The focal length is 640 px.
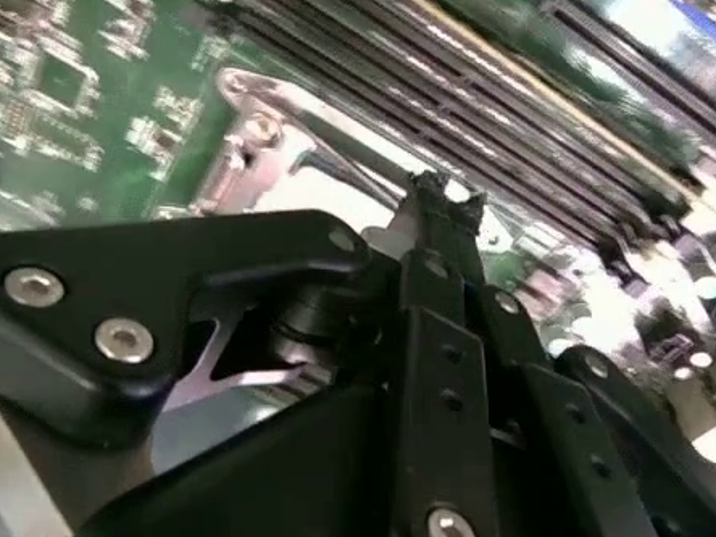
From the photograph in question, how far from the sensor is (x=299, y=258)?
10.3 centimetres

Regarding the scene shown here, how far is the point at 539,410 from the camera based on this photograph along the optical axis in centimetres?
8.9

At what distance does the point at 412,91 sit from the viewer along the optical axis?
0.179 metres

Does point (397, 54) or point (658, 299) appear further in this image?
point (658, 299)

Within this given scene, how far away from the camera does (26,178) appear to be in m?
0.215

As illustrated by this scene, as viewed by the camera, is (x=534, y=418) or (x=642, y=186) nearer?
(x=534, y=418)

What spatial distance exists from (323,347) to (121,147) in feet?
0.415

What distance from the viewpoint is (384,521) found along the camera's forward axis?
0.206 ft

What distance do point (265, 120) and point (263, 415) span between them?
0.129 metres

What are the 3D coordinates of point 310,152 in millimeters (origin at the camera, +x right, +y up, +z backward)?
(-14, 34, -191)

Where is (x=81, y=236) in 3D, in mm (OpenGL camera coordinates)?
(-36, 4, -86)

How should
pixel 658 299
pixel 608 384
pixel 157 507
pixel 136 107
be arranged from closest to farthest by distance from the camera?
pixel 157 507
pixel 608 384
pixel 136 107
pixel 658 299

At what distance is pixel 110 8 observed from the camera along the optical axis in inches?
7.04

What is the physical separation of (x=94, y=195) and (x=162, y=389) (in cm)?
16.3

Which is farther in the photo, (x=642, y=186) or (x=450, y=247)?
(x=642, y=186)

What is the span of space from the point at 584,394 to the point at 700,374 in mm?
162

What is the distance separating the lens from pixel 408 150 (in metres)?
0.192

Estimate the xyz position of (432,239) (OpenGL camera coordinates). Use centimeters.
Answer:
(1.6, 0.6, -13.3)

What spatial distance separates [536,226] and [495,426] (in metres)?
0.120

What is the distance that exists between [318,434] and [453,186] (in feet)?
0.436

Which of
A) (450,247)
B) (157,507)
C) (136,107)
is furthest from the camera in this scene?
(136,107)

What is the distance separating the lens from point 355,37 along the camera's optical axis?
0.172 m

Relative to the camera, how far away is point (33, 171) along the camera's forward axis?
21.4 centimetres
